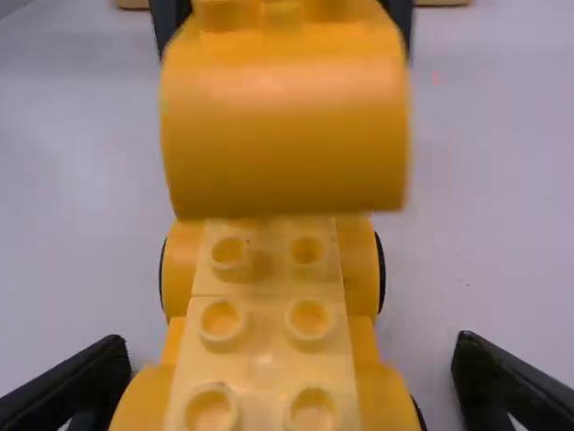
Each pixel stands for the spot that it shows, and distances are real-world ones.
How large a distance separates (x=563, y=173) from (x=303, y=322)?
0.162 m

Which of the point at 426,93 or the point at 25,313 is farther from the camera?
the point at 426,93

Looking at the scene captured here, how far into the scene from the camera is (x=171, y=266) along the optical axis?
92mm

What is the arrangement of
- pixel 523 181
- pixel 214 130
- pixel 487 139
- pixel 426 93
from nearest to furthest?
pixel 214 130
pixel 523 181
pixel 487 139
pixel 426 93

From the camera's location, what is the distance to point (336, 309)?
67mm

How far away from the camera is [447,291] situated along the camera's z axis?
12.0 centimetres

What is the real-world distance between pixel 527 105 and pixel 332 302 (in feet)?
0.698

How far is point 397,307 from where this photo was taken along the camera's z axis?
11.6cm

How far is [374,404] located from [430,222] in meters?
0.095

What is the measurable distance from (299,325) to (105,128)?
0.585 feet

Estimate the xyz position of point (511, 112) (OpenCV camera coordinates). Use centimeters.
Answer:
(12.9, -5.9, 20.6)

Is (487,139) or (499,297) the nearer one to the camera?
(499,297)

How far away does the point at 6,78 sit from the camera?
245 mm

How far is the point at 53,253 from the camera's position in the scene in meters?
0.134

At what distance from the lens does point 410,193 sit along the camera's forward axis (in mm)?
156

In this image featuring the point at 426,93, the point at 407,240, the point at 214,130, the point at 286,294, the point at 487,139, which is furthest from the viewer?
the point at 426,93

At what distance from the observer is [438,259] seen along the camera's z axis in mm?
130

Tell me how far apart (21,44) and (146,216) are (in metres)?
0.252

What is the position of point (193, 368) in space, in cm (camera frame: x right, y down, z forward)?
(-1.7, 2.7, 6.3)

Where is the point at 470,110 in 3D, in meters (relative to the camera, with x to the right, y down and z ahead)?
(0.106, -0.061, 0.208)

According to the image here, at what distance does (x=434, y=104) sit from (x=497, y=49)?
11.7cm

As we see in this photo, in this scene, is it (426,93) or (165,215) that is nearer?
(165,215)

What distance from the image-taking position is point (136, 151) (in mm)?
181
